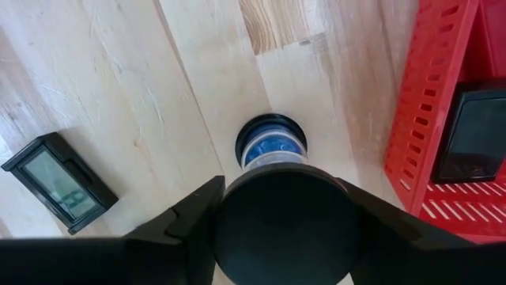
How big is the gap between the gripper tips and the black lid at (287,233)?

37 mm

